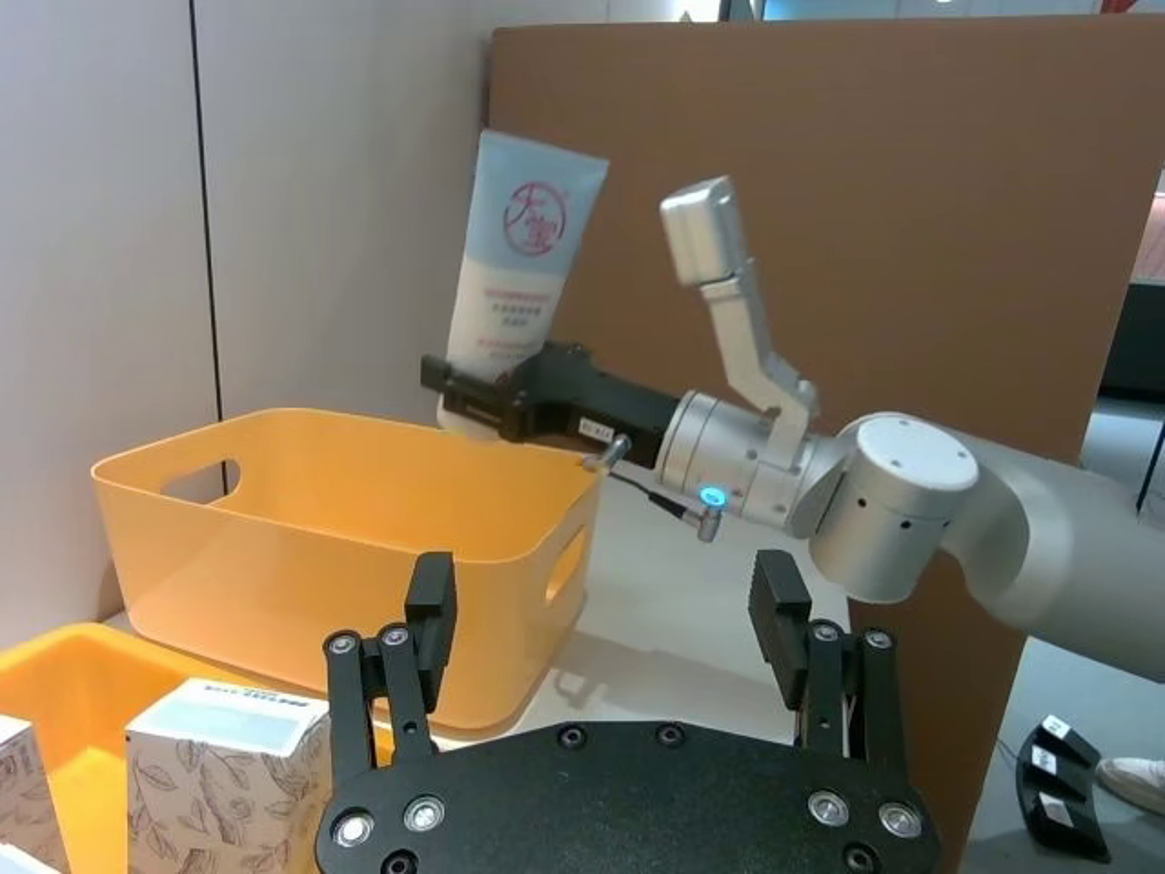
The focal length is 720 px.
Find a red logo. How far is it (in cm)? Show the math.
Pixel: (536, 210)
Edge pixels: (535, 182), (535, 255)
Size in the image = 255 - 182 = 73 px
True size ≈ 3.8 cm
Distance from the camera = focal length × true size / size in the image = 720 × 3.8 / 73 = 37.5 cm
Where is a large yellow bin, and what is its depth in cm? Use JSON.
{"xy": [244, 578], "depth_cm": 40.9}
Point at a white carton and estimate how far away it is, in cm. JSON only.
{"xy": [228, 760], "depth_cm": 24.4}
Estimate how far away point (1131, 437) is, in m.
2.345
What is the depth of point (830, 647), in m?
0.156
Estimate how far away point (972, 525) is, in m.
0.367
